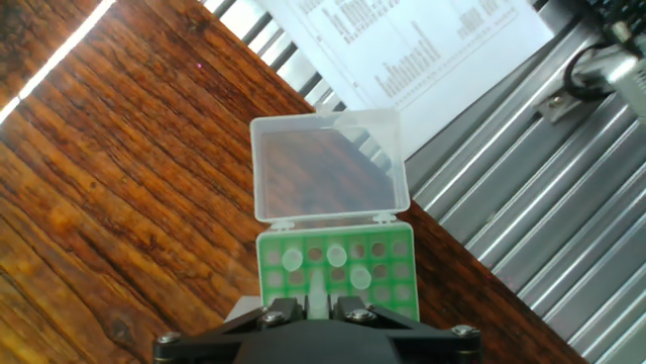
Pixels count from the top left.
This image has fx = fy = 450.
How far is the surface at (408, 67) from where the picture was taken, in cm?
48.1
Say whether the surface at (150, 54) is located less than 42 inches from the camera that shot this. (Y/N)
Y
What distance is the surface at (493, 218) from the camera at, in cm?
49.7
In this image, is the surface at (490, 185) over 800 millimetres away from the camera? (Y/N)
N
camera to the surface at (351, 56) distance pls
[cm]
48.0
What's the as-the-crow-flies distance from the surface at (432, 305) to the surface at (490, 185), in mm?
145
